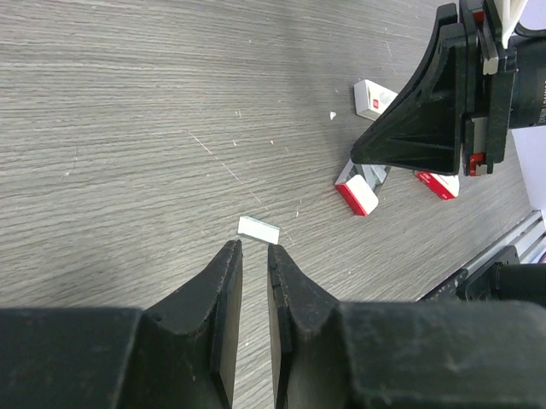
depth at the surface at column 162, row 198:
20.8 centimetres
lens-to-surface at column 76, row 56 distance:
18.8 centimetres
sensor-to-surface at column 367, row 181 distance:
32.3 centimetres
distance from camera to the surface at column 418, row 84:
24.7 centimetres
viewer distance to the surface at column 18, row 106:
16.7 centimetres
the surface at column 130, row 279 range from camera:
18.8 centimetres
